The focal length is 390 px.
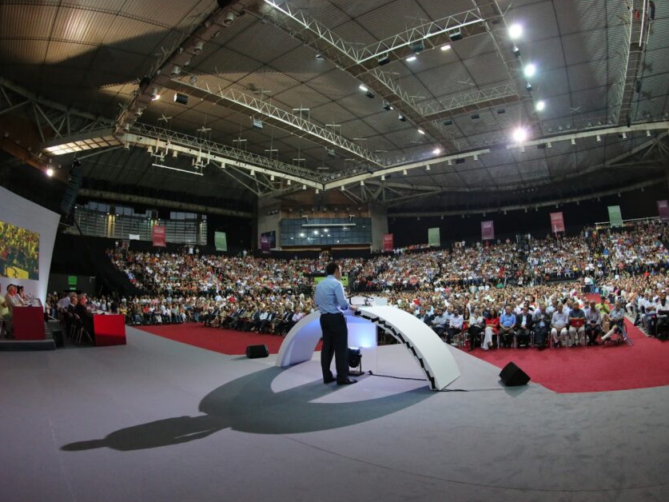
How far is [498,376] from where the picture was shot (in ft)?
16.8

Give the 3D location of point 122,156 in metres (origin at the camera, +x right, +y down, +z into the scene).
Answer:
(-14.47, -6.48, 27.43)

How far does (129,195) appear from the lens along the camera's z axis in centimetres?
3090

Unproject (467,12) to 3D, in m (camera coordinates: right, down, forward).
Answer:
(4.13, -7.39, 11.95)

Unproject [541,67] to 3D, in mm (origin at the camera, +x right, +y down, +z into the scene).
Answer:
(8547, -7553, 15708)

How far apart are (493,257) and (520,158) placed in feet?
26.8

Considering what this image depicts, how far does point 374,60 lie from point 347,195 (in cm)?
2179

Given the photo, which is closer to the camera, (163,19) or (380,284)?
(163,19)

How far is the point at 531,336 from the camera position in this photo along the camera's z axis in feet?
29.3

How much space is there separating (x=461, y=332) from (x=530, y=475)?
8.16m

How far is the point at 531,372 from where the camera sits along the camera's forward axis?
6.02 metres

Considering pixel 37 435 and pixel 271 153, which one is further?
pixel 271 153

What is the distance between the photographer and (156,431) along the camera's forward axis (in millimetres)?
3260

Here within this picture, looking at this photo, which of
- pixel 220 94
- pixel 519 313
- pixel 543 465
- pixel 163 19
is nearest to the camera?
pixel 543 465

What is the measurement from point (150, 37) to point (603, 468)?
16.6 meters

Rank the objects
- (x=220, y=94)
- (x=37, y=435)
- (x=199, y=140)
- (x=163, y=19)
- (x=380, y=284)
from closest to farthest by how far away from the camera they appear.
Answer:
(x=37, y=435), (x=163, y=19), (x=220, y=94), (x=199, y=140), (x=380, y=284)

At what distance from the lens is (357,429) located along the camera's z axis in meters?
3.31

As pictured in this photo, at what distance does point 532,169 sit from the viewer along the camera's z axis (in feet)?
93.5

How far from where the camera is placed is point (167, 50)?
1378 cm

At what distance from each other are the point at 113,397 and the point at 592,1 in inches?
641

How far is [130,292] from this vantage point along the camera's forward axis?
77.0 feet

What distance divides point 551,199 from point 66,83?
114 feet

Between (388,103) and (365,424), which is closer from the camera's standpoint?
(365,424)
